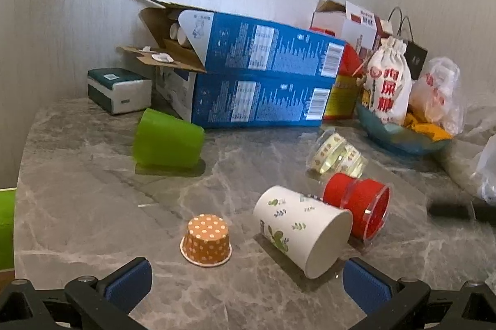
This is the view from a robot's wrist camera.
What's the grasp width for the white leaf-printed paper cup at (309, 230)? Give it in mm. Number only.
59

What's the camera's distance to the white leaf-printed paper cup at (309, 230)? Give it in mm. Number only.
253

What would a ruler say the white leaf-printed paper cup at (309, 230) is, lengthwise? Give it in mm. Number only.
95

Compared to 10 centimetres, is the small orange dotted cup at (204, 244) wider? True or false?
False

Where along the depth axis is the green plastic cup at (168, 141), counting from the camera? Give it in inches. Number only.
14.5

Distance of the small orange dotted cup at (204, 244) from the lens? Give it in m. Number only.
0.264

